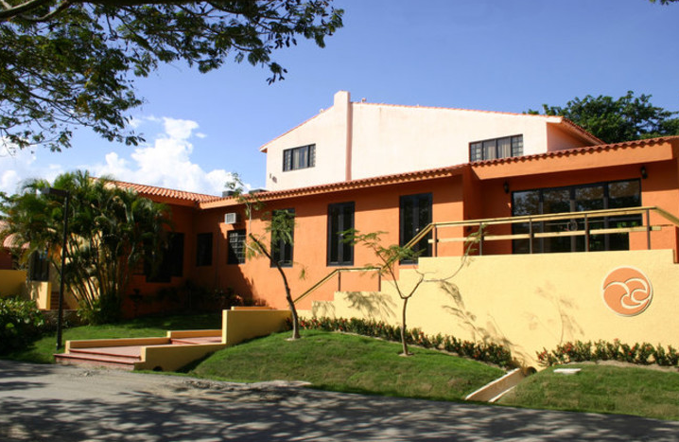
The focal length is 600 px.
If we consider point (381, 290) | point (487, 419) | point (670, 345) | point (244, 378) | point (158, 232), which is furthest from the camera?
point (158, 232)

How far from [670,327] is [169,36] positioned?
999cm

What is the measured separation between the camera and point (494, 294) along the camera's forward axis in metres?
13.0

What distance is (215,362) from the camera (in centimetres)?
1393

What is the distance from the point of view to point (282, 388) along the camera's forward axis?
9802 millimetres

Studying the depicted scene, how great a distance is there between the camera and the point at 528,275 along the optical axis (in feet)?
41.2

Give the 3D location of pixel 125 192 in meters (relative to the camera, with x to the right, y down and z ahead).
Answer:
(-7.10, -0.94, 19.88)

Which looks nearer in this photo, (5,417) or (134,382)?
(5,417)

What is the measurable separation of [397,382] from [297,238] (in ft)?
28.5

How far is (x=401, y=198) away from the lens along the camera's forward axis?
16.8 m

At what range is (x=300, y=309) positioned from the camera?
59.0 ft

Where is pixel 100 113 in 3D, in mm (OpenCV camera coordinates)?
(-4125, -1864, 10339)

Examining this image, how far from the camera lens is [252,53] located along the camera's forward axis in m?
9.08

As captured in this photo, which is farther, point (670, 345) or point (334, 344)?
point (334, 344)

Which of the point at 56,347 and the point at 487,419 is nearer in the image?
the point at 487,419

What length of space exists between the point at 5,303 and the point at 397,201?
12.5 metres

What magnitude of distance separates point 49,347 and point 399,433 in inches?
531

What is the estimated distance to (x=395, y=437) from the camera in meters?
6.54

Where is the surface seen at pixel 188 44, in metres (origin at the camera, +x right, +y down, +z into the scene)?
(-2.40, -2.81, 9.49)

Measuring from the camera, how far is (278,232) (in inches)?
683

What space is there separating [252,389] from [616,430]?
5.45 m

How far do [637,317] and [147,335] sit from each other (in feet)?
42.4

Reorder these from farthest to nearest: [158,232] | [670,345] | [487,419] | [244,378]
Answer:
1. [158,232]
2. [244,378]
3. [670,345]
4. [487,419]
